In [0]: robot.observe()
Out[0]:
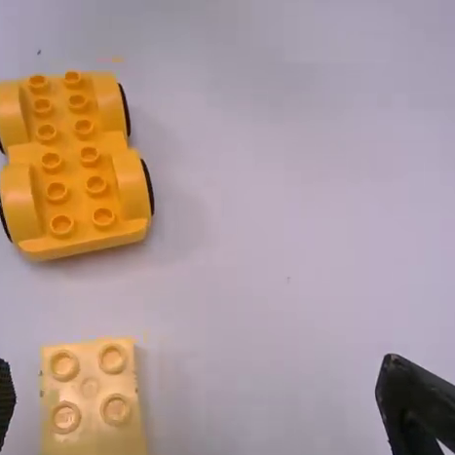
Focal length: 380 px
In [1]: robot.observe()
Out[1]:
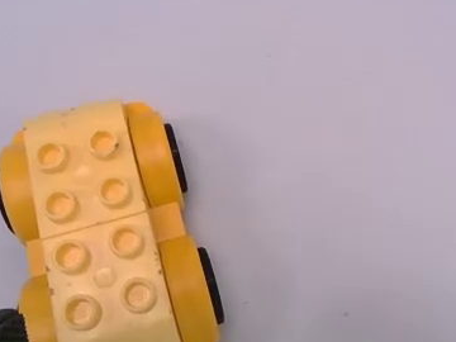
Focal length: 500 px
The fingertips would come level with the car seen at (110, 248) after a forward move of five centimetres.
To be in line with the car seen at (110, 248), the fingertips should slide four centimetres left.
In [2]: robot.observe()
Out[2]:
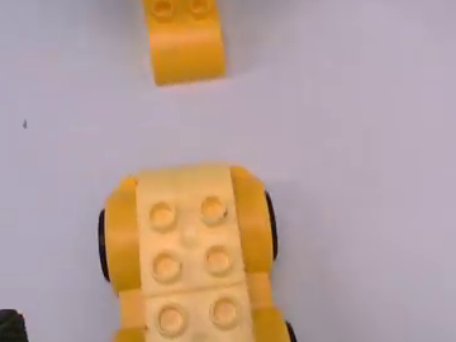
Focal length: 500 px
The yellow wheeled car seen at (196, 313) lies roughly six centimetres from the fingertips.
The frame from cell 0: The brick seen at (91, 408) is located five centimetres from the end effector's fingertips.
